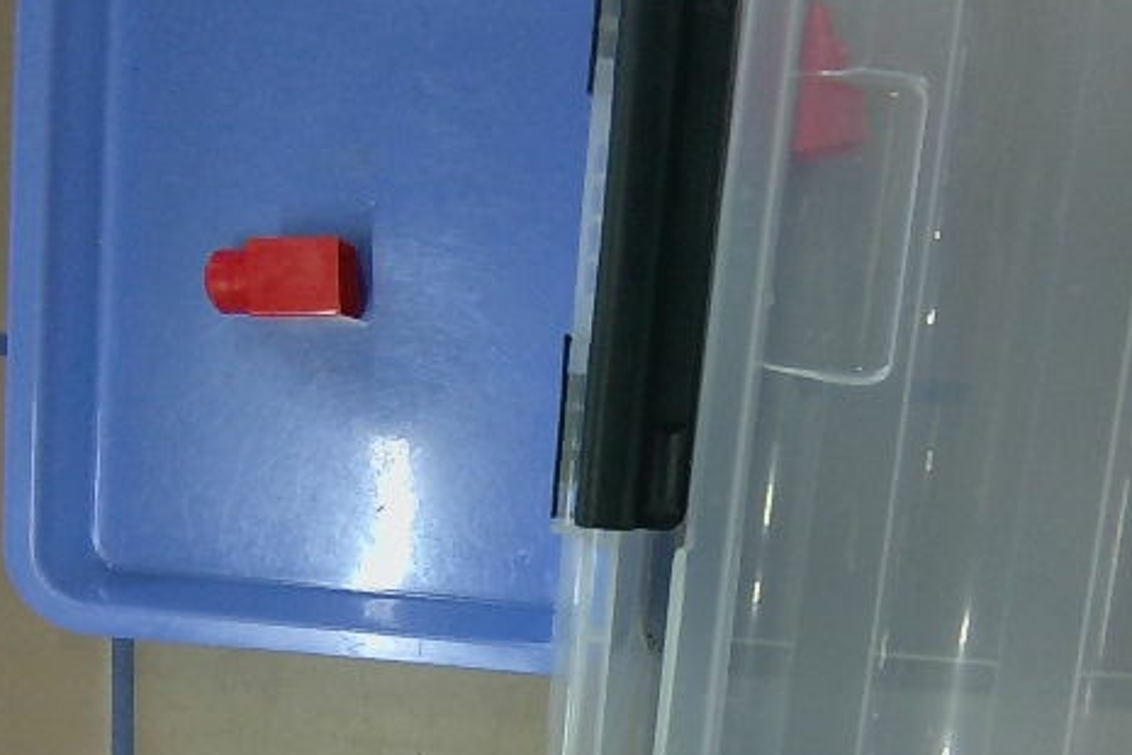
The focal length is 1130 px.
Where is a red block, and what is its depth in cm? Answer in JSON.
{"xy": [273, 276], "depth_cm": 45.6}
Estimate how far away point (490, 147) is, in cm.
47.3
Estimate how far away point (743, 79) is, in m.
0.309
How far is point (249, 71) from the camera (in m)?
0.469
